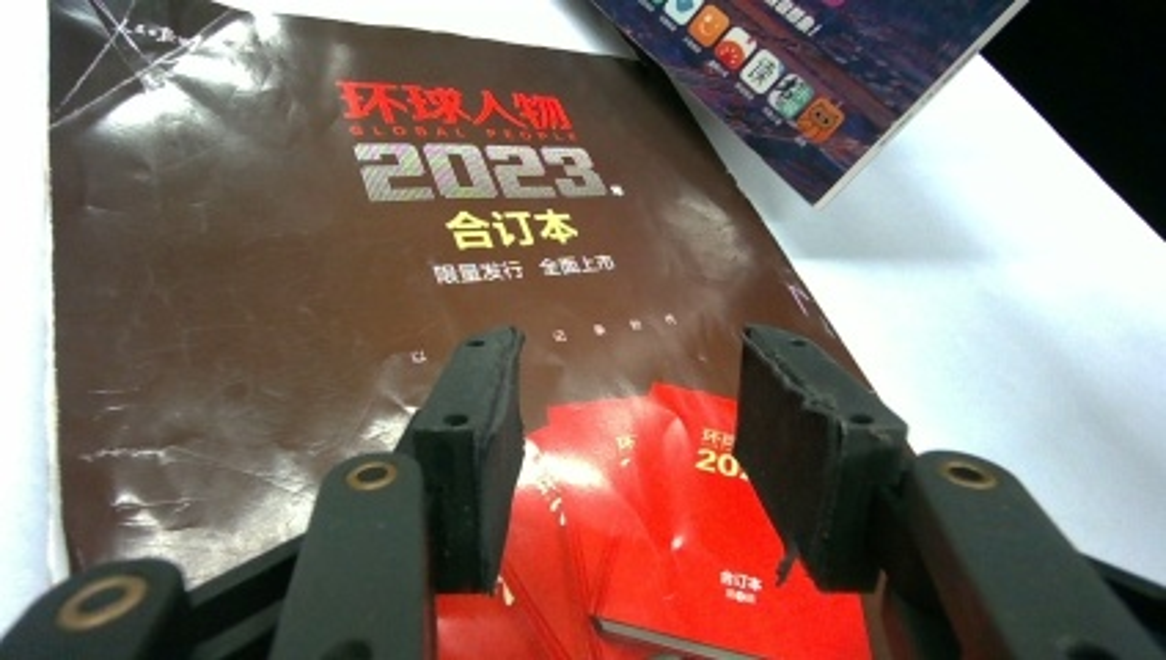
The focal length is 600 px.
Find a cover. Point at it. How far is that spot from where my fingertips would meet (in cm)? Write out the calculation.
Where the fingertips would meet: pixel (632, 370), depth ≈ 11.4 cm
Cover: pixel (350, 193), depth ≈ 16.1 cm
Forward = object depth - fingertip depth = 16.1 - 11.4 = 4.7 cm
Right of the fingertips ≈ -7.2 cm
Down from the fingertips ≈ -4.5 cm
Total distance = √(forward² + right² + down²) = √(4.7² + (-7.2)² + (-4.5)²) = 9.7 cm
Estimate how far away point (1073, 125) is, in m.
0.636
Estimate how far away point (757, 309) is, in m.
0.203
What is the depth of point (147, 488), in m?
0.107
